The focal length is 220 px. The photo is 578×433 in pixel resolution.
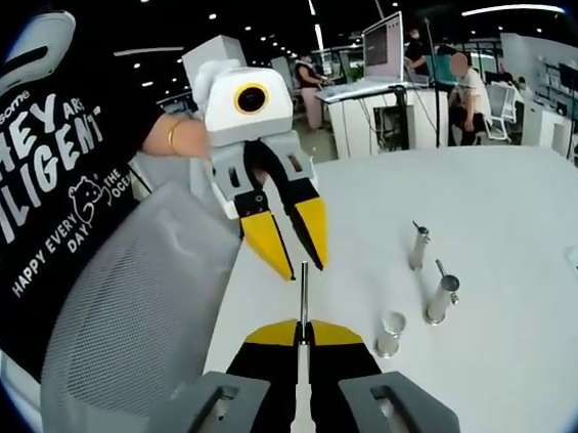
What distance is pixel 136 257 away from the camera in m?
0.229

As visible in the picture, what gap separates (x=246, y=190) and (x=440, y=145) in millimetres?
2301

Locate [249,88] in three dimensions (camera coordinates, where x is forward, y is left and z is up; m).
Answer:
(0.145, 0.031, 0.099)

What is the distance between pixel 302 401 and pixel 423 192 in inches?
14.98

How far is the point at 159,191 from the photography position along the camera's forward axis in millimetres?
292

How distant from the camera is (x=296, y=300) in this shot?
9.88 inches

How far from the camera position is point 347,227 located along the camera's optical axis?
0.332m

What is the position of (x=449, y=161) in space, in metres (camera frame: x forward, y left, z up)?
(0.413, -0.392, 0.140)

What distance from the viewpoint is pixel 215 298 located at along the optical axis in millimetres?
307

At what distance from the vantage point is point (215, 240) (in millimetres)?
349

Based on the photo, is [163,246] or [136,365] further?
[163,246]

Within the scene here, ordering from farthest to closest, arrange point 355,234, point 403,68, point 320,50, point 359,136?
point 320,50, point 359,136, point 403,68, point 355,234

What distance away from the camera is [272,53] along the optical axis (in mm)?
4231

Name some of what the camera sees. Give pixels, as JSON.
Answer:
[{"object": "thin cotter pin", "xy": [303, 293]}]

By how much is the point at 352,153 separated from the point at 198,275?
190.1 cm

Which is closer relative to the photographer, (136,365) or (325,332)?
(325,332)

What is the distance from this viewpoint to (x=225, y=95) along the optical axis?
5.66 inches

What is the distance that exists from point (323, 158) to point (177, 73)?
4075mm
